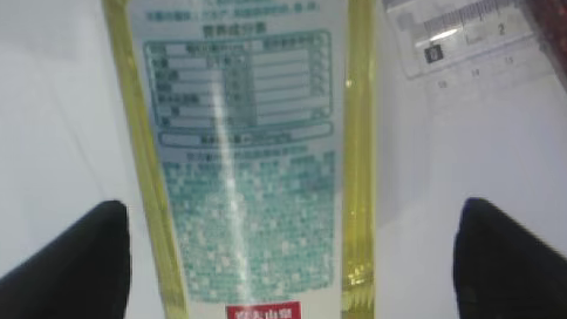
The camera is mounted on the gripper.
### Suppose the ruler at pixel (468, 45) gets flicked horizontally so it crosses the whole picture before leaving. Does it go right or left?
Left.

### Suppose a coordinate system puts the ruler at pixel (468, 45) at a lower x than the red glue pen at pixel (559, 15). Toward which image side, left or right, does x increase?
Right.

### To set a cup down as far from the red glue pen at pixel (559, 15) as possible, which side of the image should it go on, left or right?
Left.

